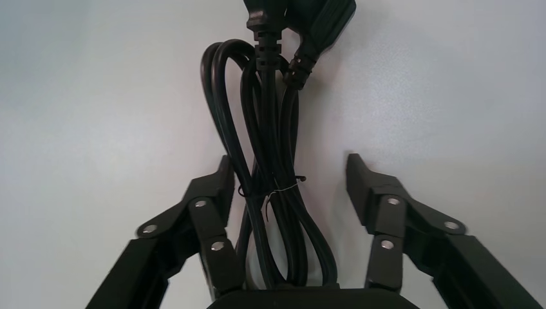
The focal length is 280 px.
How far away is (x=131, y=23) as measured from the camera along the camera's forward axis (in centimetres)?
16.2

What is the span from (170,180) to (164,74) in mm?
63

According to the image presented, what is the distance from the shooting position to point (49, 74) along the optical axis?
0.543 feet

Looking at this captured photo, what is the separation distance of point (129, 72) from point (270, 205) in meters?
0.116

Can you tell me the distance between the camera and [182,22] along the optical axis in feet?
0.526

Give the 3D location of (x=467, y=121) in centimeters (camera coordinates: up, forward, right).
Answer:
(2.1, 15.6, 10.8)

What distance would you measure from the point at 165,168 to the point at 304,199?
86 mm

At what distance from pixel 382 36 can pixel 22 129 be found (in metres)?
0.221

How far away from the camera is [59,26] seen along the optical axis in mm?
164

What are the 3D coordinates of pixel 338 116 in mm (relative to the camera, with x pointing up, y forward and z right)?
(23, 159, 37)

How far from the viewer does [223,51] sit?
13.3 cm

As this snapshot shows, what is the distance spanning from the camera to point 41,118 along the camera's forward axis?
0.169 meters

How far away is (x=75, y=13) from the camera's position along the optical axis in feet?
0.535

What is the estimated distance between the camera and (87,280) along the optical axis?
18.3 cm

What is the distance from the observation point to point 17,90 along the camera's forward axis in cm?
16.9

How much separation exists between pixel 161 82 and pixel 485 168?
0.194 m

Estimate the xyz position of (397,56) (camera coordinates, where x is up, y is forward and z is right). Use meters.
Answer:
(0.056, 0.153, 0.068)
